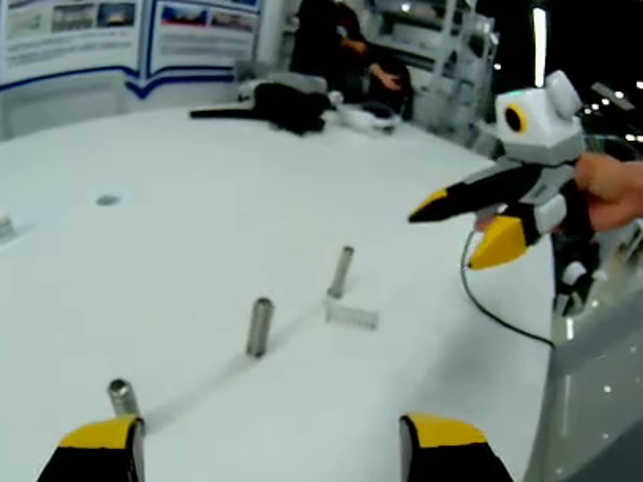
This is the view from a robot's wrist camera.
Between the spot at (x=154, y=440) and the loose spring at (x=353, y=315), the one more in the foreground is the spot at (x=154, y=440).
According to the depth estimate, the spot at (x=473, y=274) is 47 cm from the camera.
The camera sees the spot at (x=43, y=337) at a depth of 20 cm.
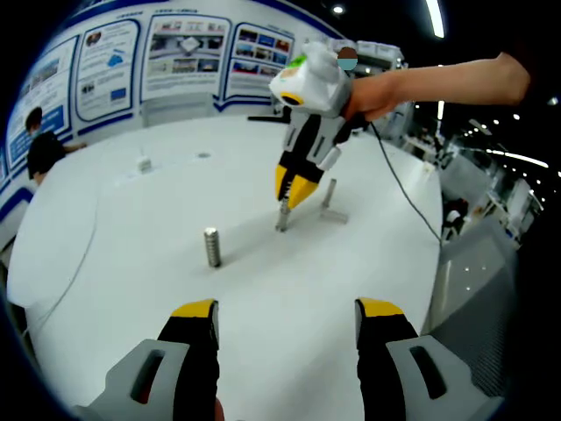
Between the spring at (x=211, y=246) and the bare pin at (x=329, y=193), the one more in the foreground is the spring.
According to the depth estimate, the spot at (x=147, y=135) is 57 cm from the camera.
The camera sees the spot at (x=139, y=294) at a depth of 15 cm.
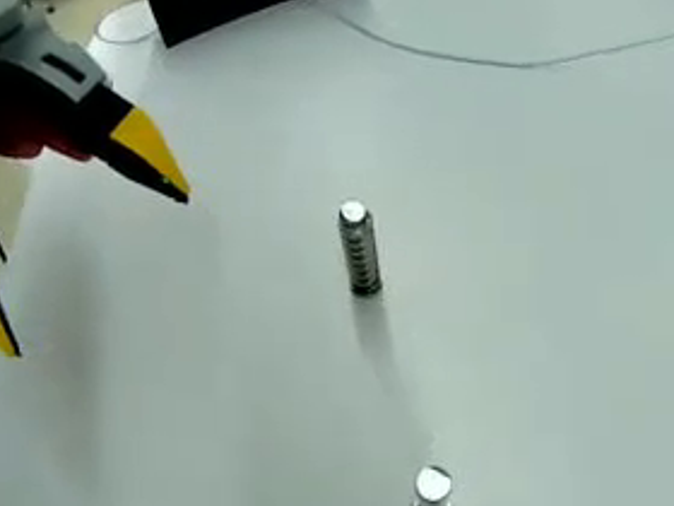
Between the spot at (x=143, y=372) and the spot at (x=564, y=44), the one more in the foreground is the spot at (x=143, y=372).
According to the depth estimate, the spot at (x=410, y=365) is 23 cm from the camera.
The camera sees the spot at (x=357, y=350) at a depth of 24 cm.
